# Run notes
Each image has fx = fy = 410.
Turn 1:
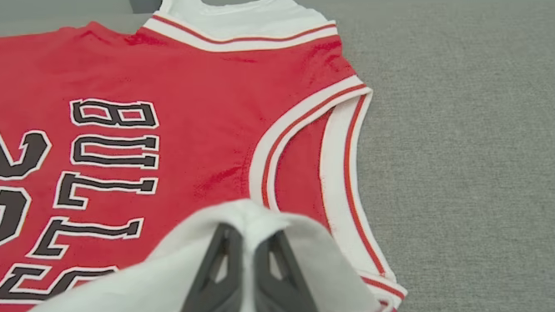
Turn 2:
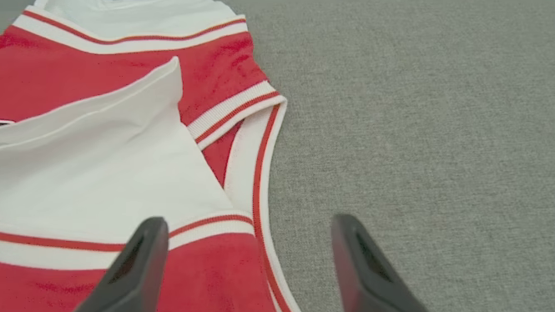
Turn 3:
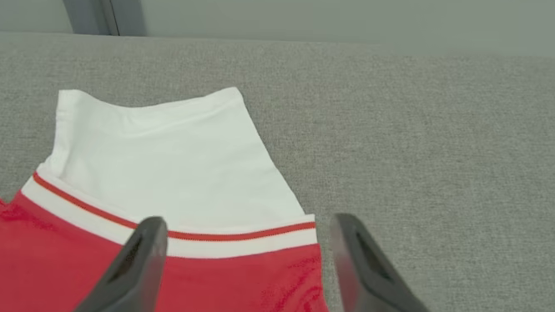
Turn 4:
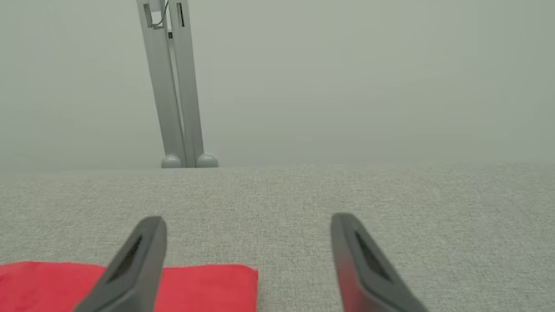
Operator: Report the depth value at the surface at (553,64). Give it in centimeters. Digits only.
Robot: 70.4
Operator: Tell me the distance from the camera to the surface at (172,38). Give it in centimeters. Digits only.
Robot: 67.6
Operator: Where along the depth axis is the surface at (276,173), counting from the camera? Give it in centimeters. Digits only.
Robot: 44.8
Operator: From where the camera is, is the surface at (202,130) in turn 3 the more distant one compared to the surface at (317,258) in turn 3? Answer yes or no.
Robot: Yes
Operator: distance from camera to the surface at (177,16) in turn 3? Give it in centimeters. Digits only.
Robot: 61.0
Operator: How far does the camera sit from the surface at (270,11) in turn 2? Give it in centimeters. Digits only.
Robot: 32.2
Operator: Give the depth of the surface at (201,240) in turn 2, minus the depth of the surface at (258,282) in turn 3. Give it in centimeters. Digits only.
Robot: -4.6
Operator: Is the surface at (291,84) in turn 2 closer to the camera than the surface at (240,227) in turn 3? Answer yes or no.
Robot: No
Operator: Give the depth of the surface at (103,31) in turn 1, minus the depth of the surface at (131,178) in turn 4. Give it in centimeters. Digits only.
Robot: -10.6
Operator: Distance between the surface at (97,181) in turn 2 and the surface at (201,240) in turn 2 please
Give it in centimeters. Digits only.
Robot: 6.7
